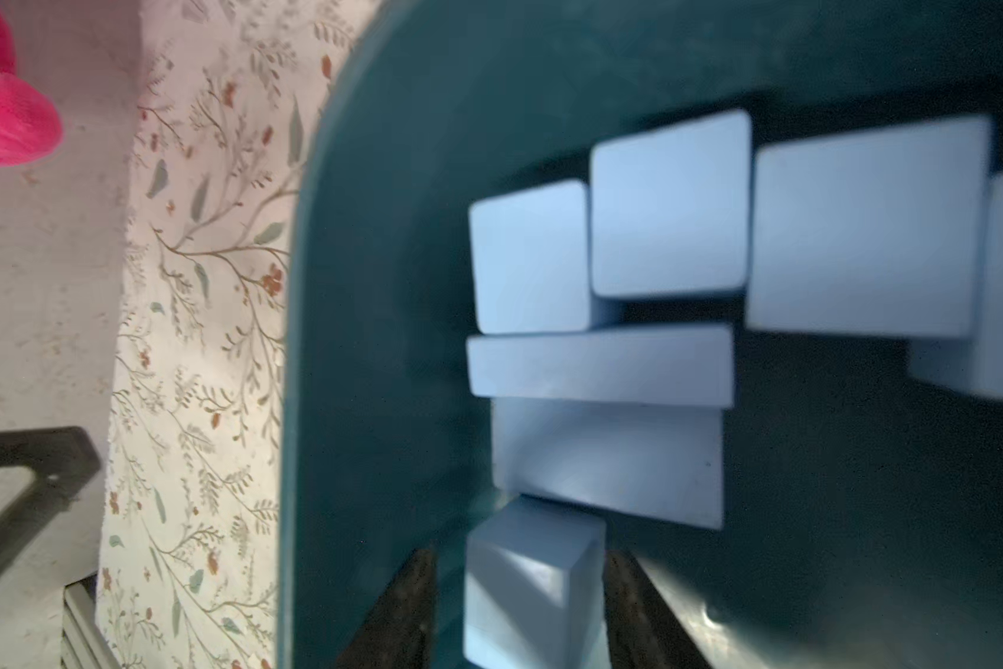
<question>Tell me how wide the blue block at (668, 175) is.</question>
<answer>2.9 cm</answer>
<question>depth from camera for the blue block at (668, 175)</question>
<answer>7.6 cm</answer>
